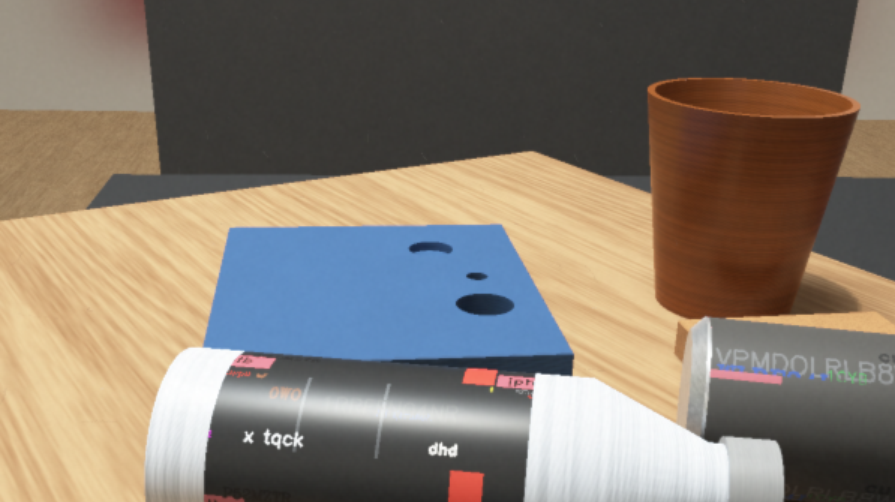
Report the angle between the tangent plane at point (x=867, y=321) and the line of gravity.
approx. 90 degrees
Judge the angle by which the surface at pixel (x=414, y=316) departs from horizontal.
approx. 0 degrees
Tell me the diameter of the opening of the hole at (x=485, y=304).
approx. 0.02m
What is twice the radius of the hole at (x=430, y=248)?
approx. 0.02m
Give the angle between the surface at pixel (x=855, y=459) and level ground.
approx. 89 degrees
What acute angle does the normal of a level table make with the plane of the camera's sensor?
approx. 19 degrees
